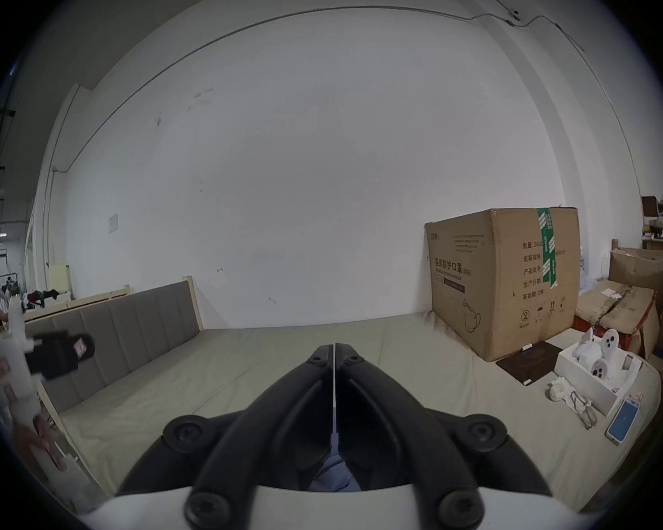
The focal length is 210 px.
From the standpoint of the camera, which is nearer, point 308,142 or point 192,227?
point 308,142

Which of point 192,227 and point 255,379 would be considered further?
point 192,227

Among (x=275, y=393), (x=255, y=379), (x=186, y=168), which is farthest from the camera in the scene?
(x=186, y=168)

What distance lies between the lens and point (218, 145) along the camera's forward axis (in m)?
1.137

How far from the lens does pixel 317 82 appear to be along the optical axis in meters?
1.039

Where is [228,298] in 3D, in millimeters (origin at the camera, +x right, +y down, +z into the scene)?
(-660, 220, 1231)

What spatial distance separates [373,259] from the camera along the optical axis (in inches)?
44.64

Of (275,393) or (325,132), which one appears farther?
(325,132)

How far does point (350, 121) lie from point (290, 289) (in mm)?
1062

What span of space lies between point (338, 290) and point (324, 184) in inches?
23.45

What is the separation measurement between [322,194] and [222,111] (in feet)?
3.388

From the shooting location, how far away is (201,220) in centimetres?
119.5

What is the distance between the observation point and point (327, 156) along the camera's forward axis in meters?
1.094

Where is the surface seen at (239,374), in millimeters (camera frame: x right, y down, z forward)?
(-355, 424, 691)

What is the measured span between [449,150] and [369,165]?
0.532 metres

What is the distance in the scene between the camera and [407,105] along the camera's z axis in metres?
1.006

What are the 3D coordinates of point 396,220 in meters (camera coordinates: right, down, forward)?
(0.356, -0.243, 1.102)

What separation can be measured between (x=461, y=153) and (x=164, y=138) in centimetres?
223.7

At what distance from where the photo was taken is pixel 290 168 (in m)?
1.119

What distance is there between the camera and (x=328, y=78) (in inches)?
40.50

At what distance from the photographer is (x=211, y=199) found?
3.861 feet

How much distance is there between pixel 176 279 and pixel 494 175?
2.304 metres

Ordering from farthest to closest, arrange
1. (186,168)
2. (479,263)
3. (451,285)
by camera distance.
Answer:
(186,168)
(451,285)
(479,263)
